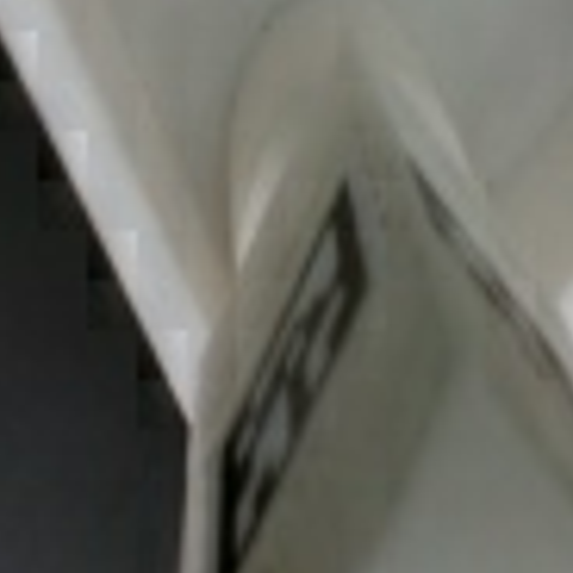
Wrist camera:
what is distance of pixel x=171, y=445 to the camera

~16.6 cm

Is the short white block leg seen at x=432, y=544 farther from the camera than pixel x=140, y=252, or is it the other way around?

pixel x=140, y=252

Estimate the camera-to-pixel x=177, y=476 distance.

~16.7 cm

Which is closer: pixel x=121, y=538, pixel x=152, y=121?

pixel x=152, y=121

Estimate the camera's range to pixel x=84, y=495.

~16.6 cm

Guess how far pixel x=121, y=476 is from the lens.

~16.6 cm

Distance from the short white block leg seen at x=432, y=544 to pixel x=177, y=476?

~11.5 cm

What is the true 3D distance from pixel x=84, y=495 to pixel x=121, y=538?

~0.8 cm

